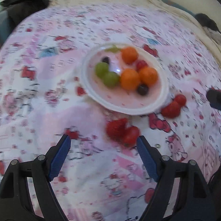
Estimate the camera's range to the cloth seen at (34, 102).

roughly 6.6 inches

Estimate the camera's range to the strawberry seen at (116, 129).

roughly 6.1 inches

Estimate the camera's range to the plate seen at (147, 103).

roughly 7.8 inches

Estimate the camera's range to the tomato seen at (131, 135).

roughly 6.2 inches

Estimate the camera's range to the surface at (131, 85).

roughly 7.3 inches

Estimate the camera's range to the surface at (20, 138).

roughly 4.9 inches

